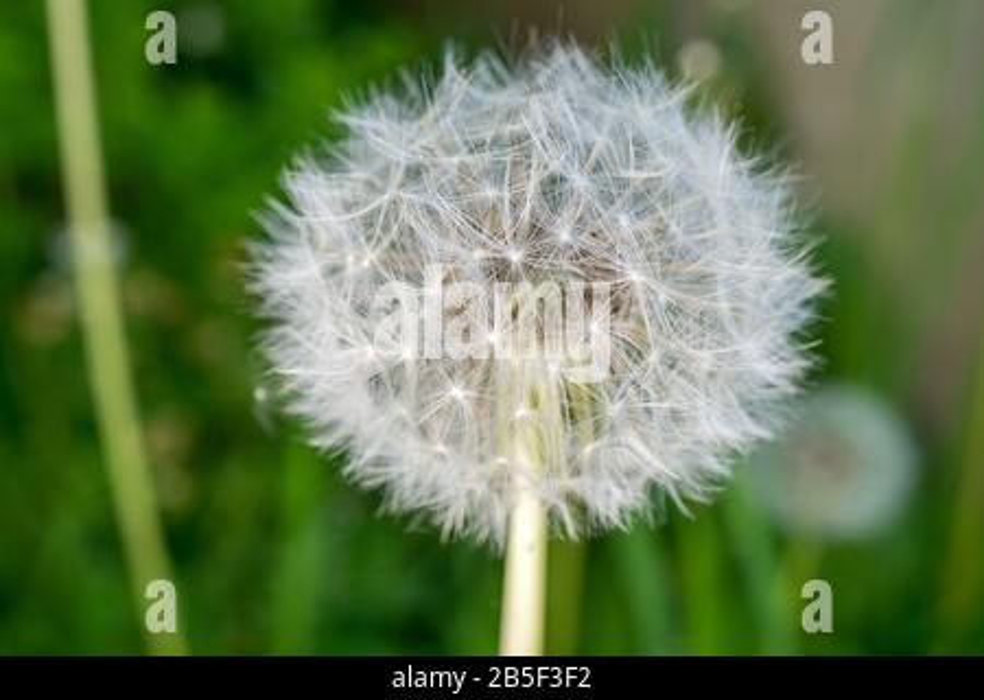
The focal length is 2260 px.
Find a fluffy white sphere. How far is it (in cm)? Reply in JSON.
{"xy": [539, 222], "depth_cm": 18.3}
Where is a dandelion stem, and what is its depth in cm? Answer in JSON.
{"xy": [528, 508], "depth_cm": 18.6}
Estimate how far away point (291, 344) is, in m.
0.201
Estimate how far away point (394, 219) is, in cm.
19.0
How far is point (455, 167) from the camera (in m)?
0.188
